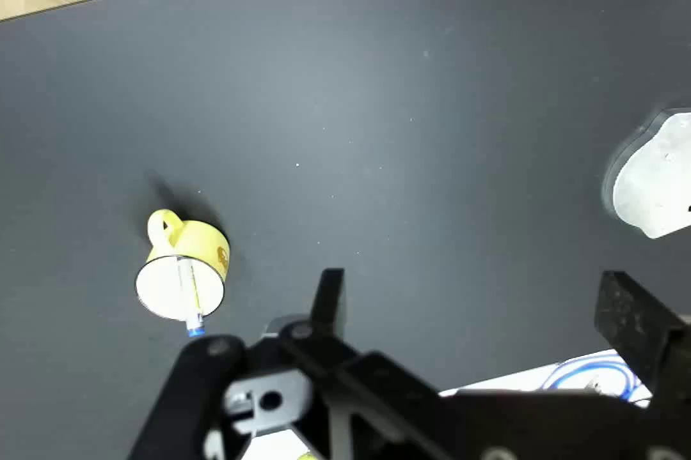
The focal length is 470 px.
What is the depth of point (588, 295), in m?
0.775
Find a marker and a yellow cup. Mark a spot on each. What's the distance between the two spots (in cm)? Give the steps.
Marker: at (190, 294), depth ≈ 53.7 cm
Yellow cup: at (199, 246), depth ≈ 53.7 cm
Offset in the image plane ≈ 5.6 cm
Depth offset = 53.7 - 53.7 = 0.0 cm
Distance = sqrt(offset in the image plane^2 + depth offset^2) = sqrt(5.6^2 + 0.0^2) = 5.6 cm
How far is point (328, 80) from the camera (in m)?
0.518
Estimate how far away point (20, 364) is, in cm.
66.0
